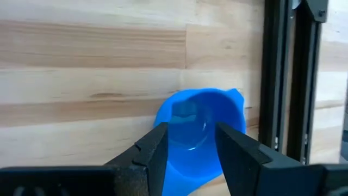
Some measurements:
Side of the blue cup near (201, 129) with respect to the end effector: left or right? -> right
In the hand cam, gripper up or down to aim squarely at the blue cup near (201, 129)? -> down
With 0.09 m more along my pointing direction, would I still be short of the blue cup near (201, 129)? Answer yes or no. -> No.
